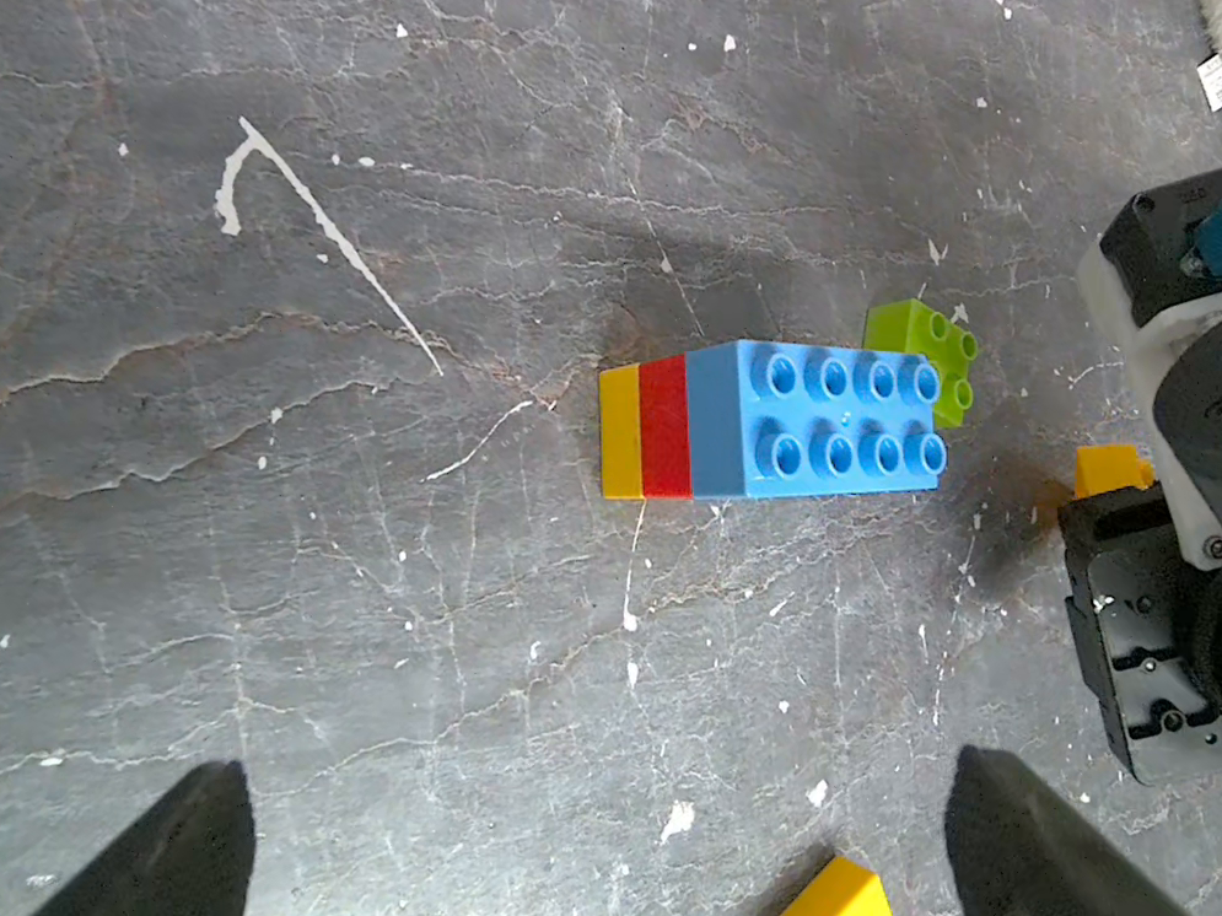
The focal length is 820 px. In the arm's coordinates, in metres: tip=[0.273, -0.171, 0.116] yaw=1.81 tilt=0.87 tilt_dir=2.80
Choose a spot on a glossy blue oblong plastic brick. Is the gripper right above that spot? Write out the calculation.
Glossy blue oblong plastic brick: pixel (806, 419)
Where the gripper would land: (350, 692)
Error right in the picture ≈ 0.078 m
Error up in the picture ≈ 0.054 m
Picture right, in the arm's axes = (cos(yaw), sin(yaw)) = (cos(1.81), sin(1.81)) = (-0.237, 0.972)
Picture up, in the arm's axes = (-sin(yaw), cos(yaw)) = (-0.972, -0.237)
Move = error right * picture right + error up * picture up = 0.078 * (-0.237, 0.972) + 0.054 * (-0.972, -0.237) = (-0.071, 0.063) m
New position = tip + move = (0.273, -0.171) + (-0.071, 0.063) = (0.202, -0.108) m
Length of the move = sqrt((-0.071)^2 + 0.063^2) = 0.095 m
Lined up (within 0.02 m)? 0.095 >= 0.02, so no
